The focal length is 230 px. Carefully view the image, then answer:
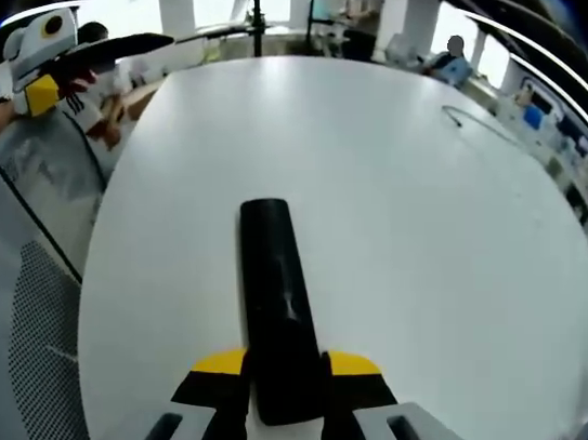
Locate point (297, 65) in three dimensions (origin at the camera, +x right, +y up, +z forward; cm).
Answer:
(1.3, 42.7, 52.4)

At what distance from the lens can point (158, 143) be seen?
249 millimetres

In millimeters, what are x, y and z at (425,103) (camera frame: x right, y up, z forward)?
(316, 289, 436)

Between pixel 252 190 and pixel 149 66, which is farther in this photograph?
pixel 149 66

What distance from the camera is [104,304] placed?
120 millimetres

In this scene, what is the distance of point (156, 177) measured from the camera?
206 mm

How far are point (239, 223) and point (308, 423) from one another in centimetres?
14.2

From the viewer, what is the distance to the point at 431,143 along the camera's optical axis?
295 millimetres

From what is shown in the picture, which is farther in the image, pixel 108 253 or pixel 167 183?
pixel 167 183

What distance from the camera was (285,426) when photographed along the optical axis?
0.289 feet

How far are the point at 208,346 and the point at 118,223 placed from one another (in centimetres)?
14.4

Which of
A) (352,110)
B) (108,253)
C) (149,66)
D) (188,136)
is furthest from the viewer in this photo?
(149,66)

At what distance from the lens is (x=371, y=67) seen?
0.627m

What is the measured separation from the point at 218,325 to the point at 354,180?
6.87 inches

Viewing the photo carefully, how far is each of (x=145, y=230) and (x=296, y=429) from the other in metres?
0.184

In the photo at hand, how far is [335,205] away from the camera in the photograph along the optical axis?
0.629 ft

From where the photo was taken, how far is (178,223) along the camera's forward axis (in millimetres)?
171

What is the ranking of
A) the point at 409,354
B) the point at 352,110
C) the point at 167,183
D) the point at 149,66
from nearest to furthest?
the point at 409,354 < the point at 167,183 < the point at 352,110 < the point at 149,66

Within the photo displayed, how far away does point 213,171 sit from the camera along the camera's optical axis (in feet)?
0.698

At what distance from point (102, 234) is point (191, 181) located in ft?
0.338

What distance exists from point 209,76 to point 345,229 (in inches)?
20.08

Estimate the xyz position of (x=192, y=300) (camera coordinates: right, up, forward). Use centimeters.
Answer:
(-6.7, -5.2, 13.3)

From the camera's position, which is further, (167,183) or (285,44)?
(285,44)
